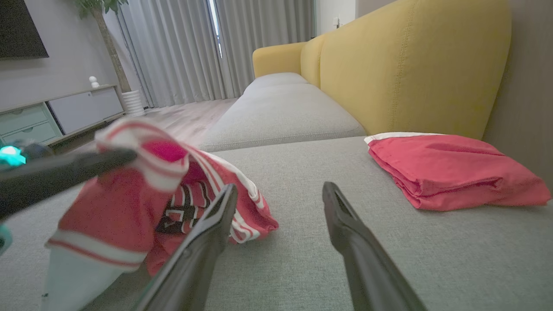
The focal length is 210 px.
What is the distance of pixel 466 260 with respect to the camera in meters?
0.191

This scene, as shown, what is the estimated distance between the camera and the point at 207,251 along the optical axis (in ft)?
0.237

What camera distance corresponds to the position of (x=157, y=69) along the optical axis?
3446 millimetres

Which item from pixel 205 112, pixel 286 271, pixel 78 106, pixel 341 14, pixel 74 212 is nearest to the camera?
pixel 74 212

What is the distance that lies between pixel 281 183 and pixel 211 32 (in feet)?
12.319

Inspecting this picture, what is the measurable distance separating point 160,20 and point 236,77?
53.79 inches

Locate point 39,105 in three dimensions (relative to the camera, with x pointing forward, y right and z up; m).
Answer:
(1.694, -2.016, 0.570)

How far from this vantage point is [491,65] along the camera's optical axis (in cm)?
49.9

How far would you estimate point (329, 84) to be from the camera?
1.229m

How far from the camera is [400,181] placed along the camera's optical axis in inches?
11.20

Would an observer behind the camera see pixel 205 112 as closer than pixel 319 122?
No

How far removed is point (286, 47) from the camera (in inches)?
101.13

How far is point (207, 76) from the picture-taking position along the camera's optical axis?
3501 mm

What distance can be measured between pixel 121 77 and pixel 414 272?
12.390 feet

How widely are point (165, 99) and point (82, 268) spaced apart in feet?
13.642

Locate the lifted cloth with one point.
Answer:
[129,203]

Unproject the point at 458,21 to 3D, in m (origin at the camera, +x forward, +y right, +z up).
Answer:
(0.464, 0.418, 0.348)
